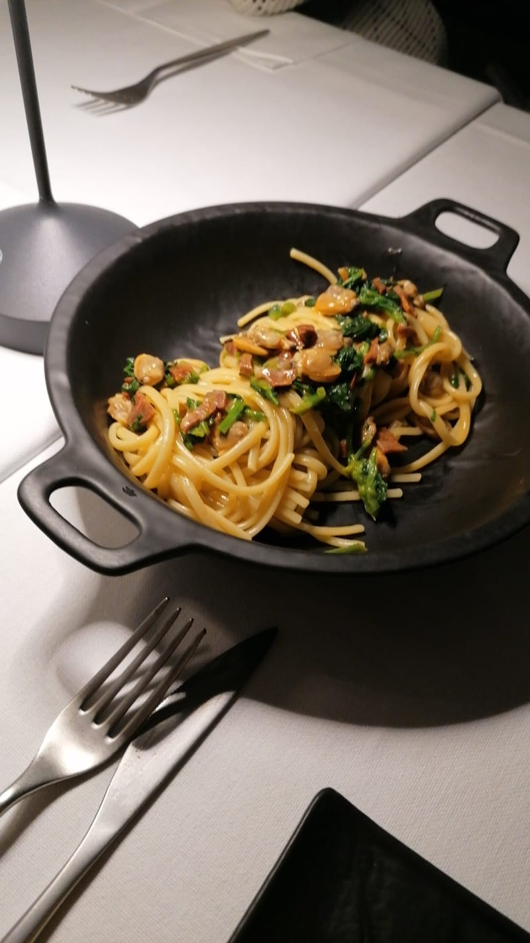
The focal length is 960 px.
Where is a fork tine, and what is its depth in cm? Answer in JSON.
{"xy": [147, 680], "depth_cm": 39.0}
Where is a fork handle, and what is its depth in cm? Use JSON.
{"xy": [209, 52], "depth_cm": 84.0}
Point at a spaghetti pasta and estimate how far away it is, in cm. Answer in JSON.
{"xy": [300, 410], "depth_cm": 47.3}
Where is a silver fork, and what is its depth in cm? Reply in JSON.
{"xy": [152, 76], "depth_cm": 79.2}
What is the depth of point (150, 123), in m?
0.747
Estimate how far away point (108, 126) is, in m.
0.737
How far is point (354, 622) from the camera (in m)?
0.435
